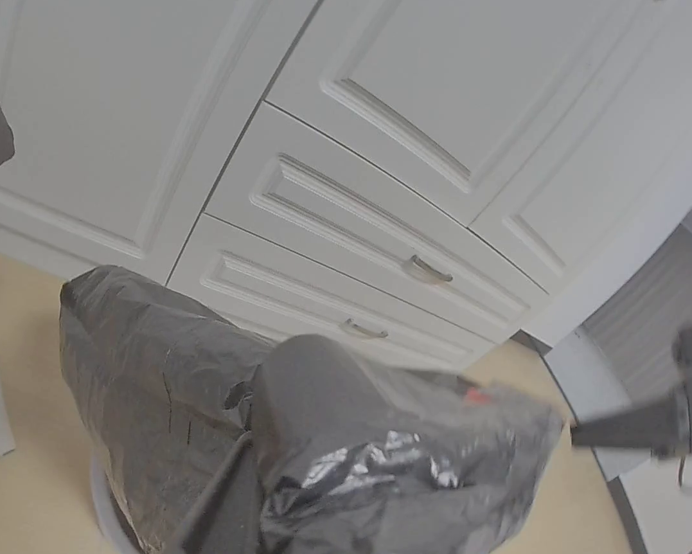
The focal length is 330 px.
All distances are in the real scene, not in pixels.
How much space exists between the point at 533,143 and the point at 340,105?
12.76 inches

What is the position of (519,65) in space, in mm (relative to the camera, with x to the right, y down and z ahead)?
(254, -285, 401)

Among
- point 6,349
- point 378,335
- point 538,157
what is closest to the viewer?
point 6,349

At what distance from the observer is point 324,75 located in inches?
14.23

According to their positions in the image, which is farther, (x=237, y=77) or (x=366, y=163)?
(x=366, y=163)

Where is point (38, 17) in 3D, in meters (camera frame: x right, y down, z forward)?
(-0.335, -0.304, 0.210)

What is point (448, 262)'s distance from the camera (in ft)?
2.01

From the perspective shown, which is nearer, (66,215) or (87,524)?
(87,524)

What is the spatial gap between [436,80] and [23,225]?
0.66m

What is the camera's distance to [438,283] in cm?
63.7

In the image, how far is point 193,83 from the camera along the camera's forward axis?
0.33 metres

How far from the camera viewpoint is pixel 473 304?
28.16 inches

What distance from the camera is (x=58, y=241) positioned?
0.41 metres

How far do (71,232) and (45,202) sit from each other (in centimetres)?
6.4

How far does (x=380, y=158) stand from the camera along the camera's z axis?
1.484 ft

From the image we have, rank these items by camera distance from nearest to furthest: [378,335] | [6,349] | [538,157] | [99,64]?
[99,64] < [6,349] < [538,157] < [378,335]

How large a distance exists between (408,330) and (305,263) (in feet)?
1.01

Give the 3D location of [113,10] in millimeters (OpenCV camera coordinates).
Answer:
(-241, -299, 242)

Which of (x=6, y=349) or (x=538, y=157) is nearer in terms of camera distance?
(x=6, y=349)

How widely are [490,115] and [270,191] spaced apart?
33.6 centimetres

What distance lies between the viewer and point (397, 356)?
0.80 m

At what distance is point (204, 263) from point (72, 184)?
9.37 inches

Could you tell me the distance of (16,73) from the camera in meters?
0.24
